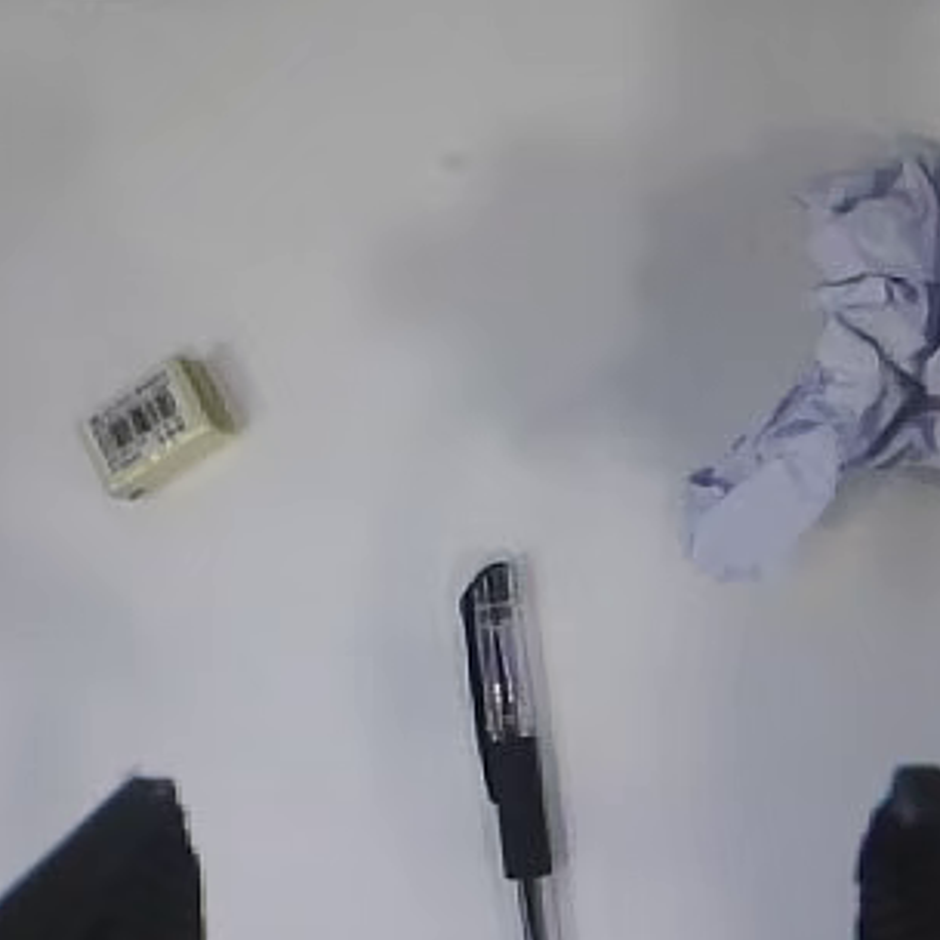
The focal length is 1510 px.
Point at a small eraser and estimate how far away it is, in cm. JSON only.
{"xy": [167, 420], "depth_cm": 36.1}
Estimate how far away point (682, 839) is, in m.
0.323
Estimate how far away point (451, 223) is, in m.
0.354
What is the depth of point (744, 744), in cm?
32.1
